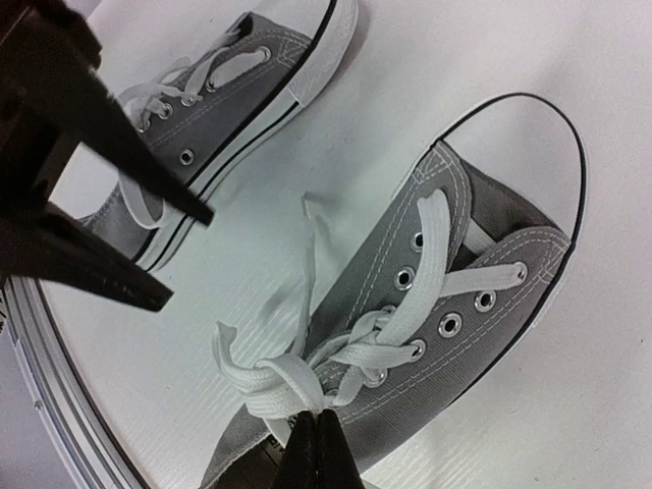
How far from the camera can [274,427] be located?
4.21 inches

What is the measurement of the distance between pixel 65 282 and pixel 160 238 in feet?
0.433

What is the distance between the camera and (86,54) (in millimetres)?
73

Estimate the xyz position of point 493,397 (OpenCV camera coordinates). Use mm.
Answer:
(87, 76, 150)

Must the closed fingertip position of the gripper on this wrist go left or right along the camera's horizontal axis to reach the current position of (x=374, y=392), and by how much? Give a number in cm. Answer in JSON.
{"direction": "right", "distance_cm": 1.8}

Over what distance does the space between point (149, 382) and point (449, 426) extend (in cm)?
20.6

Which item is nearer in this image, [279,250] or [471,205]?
[471,205]

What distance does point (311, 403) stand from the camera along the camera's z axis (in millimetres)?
95

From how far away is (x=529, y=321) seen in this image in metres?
0.127

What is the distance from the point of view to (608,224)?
0.140 metres

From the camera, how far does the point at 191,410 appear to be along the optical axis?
0.689ft

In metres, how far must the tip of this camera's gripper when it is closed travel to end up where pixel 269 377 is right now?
0.023

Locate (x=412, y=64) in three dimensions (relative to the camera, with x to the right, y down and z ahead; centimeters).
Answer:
(5.7, -11.1, 19.2)

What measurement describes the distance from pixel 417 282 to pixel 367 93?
0.136 meters

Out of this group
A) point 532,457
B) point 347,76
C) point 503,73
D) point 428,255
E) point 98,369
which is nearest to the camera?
point 428,255

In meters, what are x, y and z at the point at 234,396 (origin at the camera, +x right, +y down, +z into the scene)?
(-0.052, 0.094, 0.200)

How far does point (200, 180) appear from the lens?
0.206 metres

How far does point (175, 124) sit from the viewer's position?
7.21 inches

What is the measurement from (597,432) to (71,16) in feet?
0.902

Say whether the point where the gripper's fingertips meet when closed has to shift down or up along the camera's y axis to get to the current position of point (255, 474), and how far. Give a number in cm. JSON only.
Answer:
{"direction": "down", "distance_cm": 4.5}

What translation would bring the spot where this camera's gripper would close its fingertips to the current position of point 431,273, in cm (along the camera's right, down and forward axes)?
(3.5, -4.2, 1.7)

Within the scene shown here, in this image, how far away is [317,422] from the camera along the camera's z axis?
0.084 m

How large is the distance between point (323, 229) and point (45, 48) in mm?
159

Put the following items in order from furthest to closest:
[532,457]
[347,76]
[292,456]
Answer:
[347,76], [532,457], [292,456]

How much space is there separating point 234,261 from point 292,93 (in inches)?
4.23

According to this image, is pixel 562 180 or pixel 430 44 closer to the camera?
pixel 562 180

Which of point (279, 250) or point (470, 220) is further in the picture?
point (279, 250)
